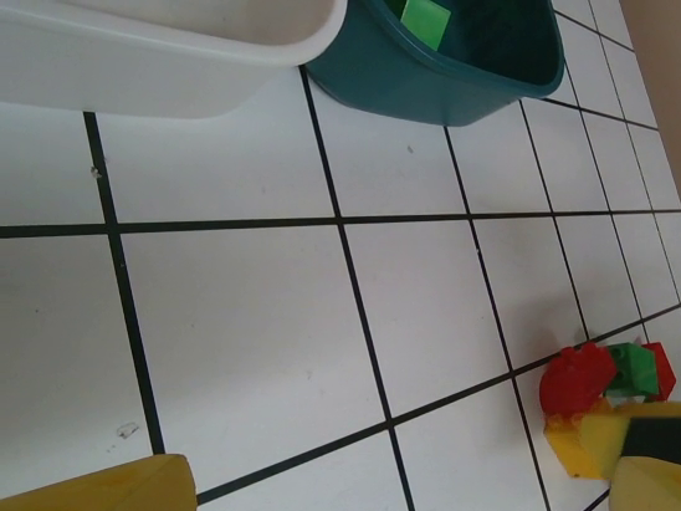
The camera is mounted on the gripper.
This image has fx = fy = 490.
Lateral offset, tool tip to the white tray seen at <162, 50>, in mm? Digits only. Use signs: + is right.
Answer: -66
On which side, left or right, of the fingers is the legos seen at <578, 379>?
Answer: right
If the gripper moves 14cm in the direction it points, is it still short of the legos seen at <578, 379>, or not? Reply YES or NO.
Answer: YES
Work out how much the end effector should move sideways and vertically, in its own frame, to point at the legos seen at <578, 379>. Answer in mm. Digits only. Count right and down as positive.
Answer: 112, 108
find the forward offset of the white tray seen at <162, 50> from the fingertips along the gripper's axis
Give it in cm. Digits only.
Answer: 8.2
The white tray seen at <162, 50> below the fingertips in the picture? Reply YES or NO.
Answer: NO
